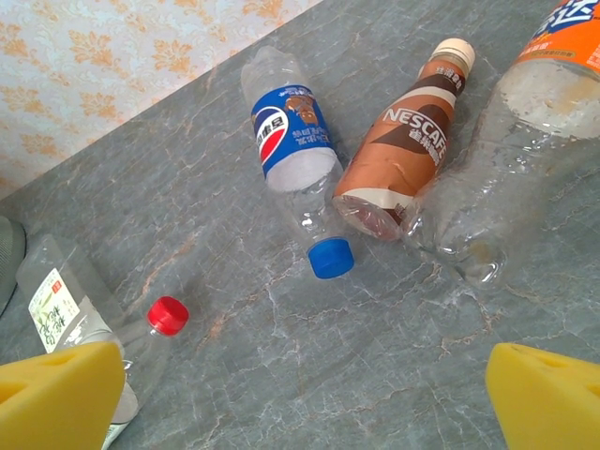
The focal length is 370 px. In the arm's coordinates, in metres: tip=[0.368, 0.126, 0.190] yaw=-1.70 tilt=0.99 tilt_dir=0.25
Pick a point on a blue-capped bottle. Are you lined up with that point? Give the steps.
Blue-capped bottle: pixel (286, 131)
Going straight down, the gripper lands at: (439, 379)
Error right in the image ≈ -0.080 m
Error up in the image ≈ 0.185 m
Image right, in the arm's axes = (cos(yaw), sin(yaw)) = (cos(-1.70), sin(-1.70)) = (-0.129, -0.992)
Image up, in the arm's axes = (-sin(yaw), cos(yaw)) = (0.992, -0.129)
Move = error right × image right + error up × image up = -0.080 × (-0.129, -0.992) + 0.185 × (0.992, -0.129) = (0.194, 0.055) m
Target = tip + move = (0.368, 0.126) + (0.194, 0.055) = (0.562, 0.181) m
Length of the move = √(0.194² + 0.055²) = 0.202 m
Lined up (within 0.02 m)? 0.202 ≥ 0.02, so no
